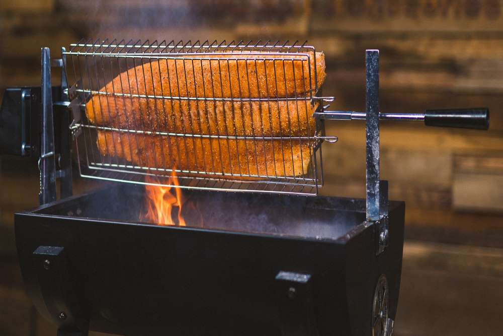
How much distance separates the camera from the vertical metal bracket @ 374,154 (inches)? 60.8
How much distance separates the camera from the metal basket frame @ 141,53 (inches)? 66.2
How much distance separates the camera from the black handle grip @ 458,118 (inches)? 59.8
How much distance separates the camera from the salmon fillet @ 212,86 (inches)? 66.0
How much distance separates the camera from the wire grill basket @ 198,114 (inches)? 66.8
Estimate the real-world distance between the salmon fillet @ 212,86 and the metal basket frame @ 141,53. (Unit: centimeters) 13.6
